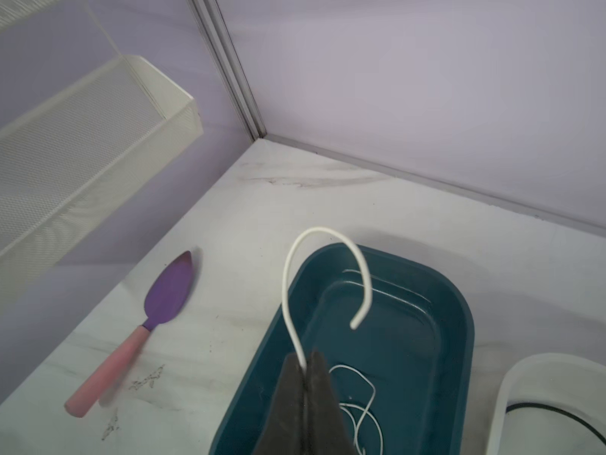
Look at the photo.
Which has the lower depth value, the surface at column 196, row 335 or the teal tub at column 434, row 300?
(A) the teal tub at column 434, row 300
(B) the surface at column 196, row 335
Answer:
A
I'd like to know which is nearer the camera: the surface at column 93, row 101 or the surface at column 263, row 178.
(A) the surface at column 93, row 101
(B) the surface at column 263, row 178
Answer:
A
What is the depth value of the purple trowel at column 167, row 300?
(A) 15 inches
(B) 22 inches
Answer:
A
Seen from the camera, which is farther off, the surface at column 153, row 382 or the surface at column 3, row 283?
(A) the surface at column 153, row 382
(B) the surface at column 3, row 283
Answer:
A
